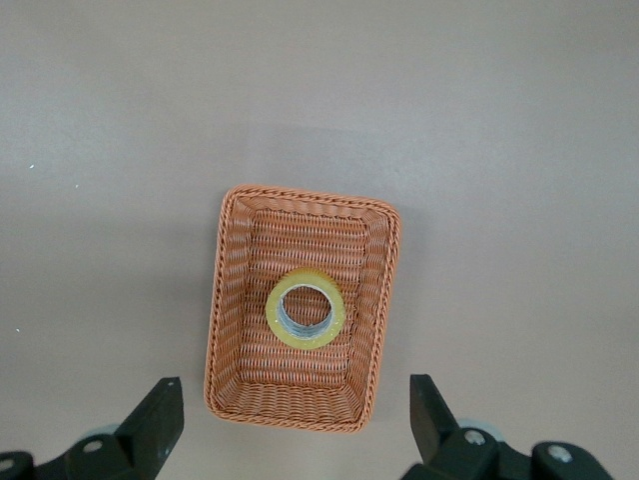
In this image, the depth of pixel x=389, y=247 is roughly 523 mm.
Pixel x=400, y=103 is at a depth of 554 mm.
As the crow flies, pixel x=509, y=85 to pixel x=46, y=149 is 679 mm.
